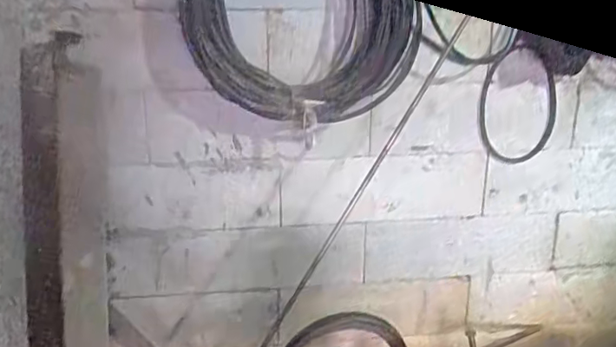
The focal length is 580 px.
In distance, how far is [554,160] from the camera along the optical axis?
1.637 meters

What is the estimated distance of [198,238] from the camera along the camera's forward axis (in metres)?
1.524

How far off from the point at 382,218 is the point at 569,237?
1.947ft

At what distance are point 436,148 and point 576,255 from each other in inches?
23.00

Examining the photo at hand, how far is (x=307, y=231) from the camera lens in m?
1.541

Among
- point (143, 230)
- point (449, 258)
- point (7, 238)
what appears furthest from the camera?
point (449, 258)

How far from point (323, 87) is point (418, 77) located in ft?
0.808

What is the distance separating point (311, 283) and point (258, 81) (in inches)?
23.23

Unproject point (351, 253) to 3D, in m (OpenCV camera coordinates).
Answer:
(0.122, 0.223, 1.602)

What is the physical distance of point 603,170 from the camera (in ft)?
5.520

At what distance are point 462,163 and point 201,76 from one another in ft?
2.461

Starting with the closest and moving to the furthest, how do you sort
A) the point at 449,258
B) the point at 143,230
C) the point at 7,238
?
the point at 7,238, the point at 143,230, the point at 449,258

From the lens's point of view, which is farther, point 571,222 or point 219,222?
point 571,222

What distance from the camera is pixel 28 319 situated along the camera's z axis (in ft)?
4.552

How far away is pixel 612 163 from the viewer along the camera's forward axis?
1.679m

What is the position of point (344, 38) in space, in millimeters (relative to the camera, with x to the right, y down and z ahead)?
(87, -325, 1388)

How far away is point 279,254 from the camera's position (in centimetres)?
156.2

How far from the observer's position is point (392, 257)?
1.632 metres

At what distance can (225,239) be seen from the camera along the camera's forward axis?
5.043 ft

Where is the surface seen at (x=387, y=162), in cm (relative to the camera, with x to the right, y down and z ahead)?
(20.9, -2.9, 152.0)

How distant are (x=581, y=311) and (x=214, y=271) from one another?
1.153m

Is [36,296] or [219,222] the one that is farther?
[219,222]
